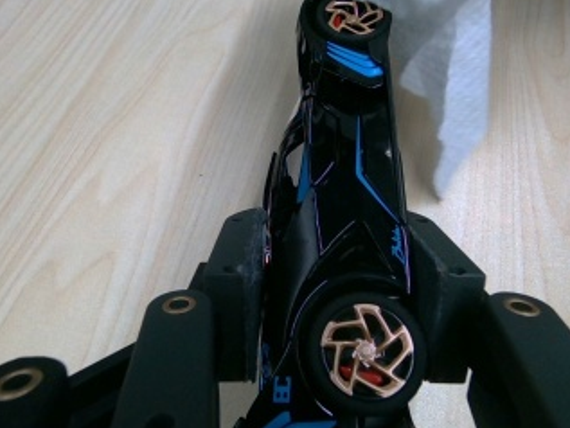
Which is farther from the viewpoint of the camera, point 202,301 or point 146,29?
point 146,29

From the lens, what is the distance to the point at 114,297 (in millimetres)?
146

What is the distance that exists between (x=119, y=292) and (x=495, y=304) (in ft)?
0.418

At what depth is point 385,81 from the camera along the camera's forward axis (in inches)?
3.79

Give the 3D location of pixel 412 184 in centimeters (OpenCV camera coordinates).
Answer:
(5.2, -1.2, 16.0)

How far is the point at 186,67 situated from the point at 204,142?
0.048 metres

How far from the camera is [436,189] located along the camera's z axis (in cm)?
15.8

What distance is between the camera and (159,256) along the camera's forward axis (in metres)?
0.152

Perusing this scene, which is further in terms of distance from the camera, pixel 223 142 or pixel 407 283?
pixel 223 142

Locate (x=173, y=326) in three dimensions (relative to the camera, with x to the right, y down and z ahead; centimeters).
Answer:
(-1.8, 1.8, 6.4)

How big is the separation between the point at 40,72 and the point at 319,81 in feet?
0.558

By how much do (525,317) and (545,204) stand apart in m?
0.112

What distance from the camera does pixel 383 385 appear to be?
2.67 inches

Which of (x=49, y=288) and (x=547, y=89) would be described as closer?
(x=49, y=288)

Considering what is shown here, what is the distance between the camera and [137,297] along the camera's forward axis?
14.5 cm

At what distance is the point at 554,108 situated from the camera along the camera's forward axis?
0.565 feet

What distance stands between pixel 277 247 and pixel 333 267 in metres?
0.015

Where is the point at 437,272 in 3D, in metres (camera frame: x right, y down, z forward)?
(0.028, 0.011, 0.072)

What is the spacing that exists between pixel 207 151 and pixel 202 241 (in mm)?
42

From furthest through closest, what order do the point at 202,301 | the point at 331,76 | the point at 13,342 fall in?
1. the point at 13,342
2. the point at 331,76
3. the point at 202,301

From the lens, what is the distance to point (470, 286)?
0.070 m

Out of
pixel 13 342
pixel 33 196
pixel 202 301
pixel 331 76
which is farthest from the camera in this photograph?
pixel 33 196

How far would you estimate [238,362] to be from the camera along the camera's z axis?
0.249 ft
